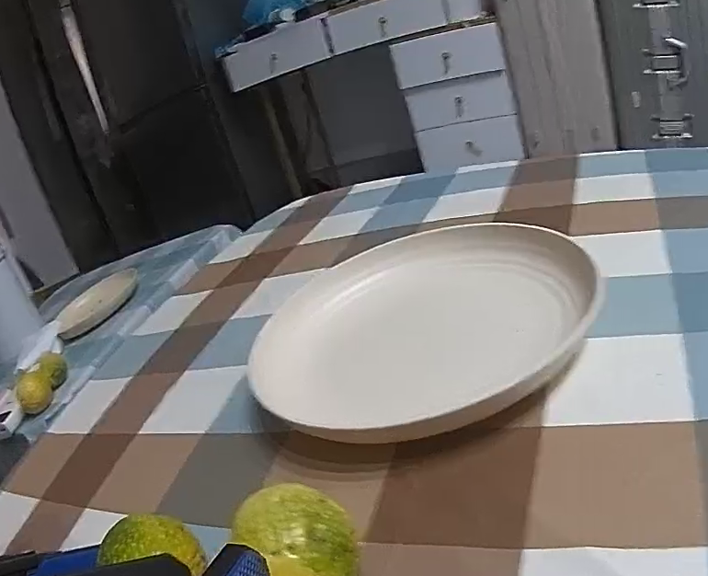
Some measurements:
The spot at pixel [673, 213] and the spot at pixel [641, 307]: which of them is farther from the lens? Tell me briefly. The spot at pixel [673, 213].
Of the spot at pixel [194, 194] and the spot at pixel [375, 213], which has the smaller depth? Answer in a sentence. The spot at pixel [375, 213] is closer.
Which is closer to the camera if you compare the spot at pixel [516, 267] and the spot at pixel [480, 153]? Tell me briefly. Closer: the spot at pixel [516, 267]
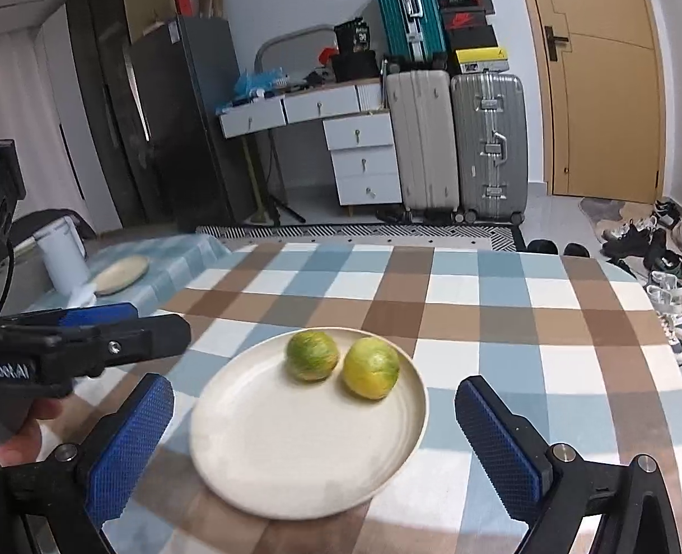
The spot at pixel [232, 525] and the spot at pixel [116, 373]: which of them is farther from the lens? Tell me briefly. The spot at pixel [116, 373].
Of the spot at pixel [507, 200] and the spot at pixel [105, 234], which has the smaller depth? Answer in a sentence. The spot at pixel [507, 200] is closer.
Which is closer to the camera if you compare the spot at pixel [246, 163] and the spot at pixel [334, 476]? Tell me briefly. Closer: the spot at pixel [334, 476]
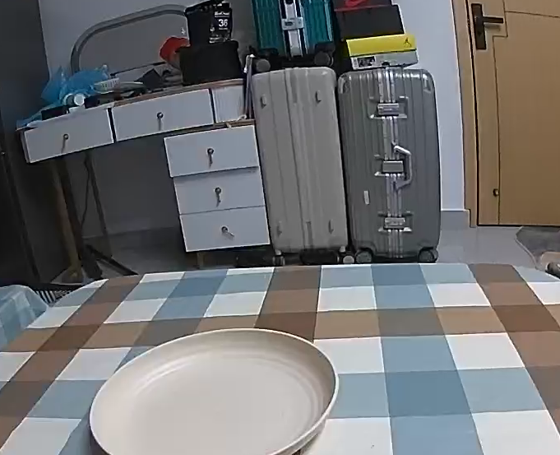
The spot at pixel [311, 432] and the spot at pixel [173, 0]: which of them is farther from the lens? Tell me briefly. The spot at pixel [173, 0].
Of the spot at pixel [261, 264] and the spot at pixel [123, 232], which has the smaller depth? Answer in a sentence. The spot at pixel [261, 264] is closer.
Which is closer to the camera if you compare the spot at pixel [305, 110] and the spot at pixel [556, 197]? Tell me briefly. Closer: the spot at pixel [305, 110]
